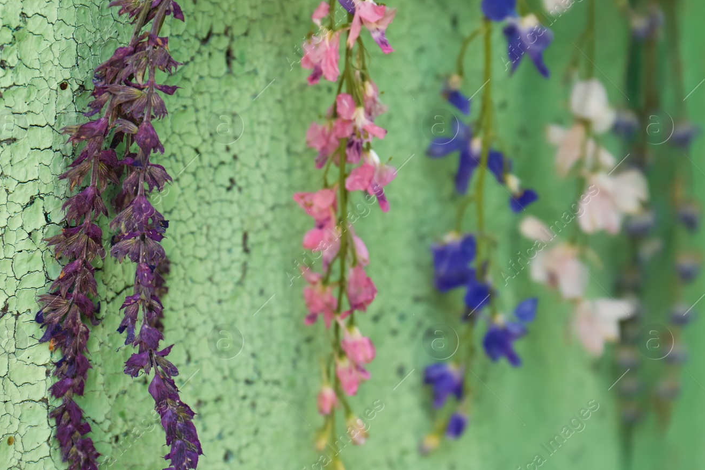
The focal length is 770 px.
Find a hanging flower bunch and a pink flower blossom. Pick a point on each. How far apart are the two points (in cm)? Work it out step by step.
Hanging flower bunch: pixel (667, 225), depth ≈ 37.8 cm
Pink flower blossom: pixel (554, 261), depth ≈ 36.1 cm
Difference in the image plane ≈ 6.2 cm
Depth difference = 37.8 − 36.1 = 1.7 cm
Straight-line distance = √(difference in the image plane² + depth difference²) = √(6.2² + 1.7²) = 6.4 cm
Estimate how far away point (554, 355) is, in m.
0.384
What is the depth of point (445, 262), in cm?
34.3
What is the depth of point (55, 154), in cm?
25.8
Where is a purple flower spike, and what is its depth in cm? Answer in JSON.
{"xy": [150, 235], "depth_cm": 24.6}
